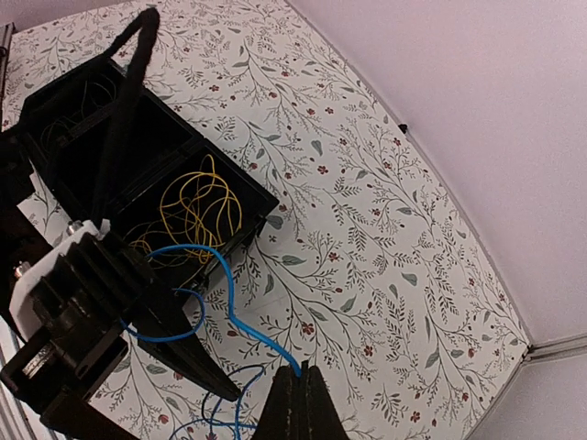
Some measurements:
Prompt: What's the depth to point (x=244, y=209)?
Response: About 0.359 metres

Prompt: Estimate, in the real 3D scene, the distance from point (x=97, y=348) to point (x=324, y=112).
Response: About 0.521 metres

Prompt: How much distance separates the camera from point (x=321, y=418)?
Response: About 0.063 metres

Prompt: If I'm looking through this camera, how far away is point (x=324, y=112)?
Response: About 0.549 metres

